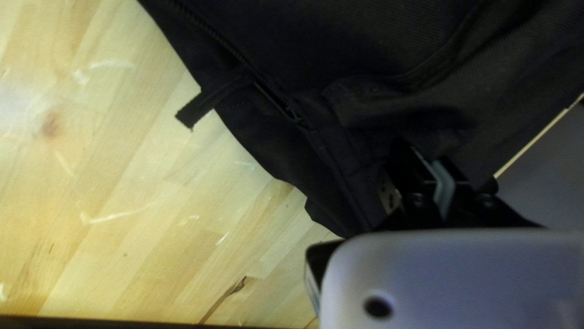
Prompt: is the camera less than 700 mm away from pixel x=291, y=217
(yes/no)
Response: yes

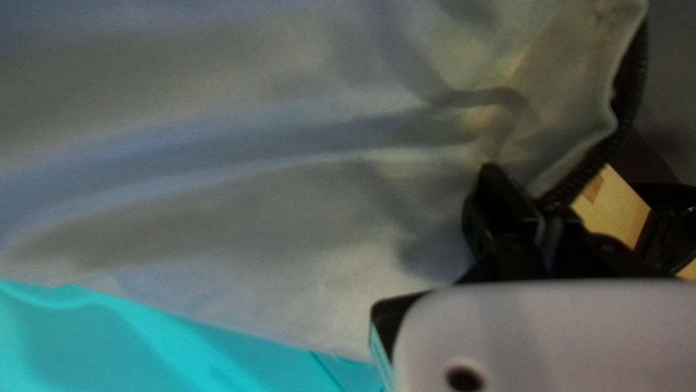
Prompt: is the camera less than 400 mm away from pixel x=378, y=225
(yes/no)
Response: yes

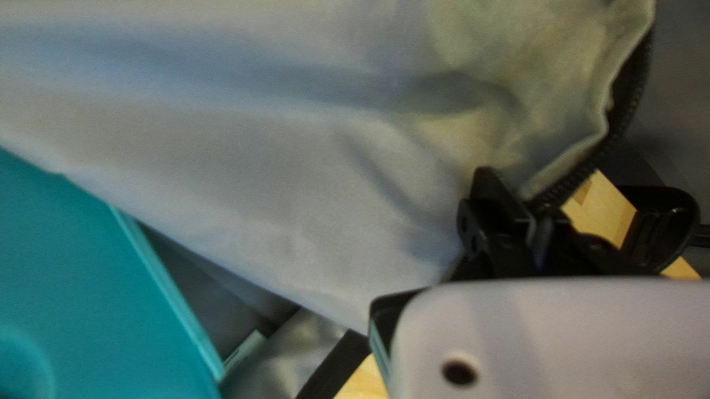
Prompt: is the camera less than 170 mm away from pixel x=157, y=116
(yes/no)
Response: yes

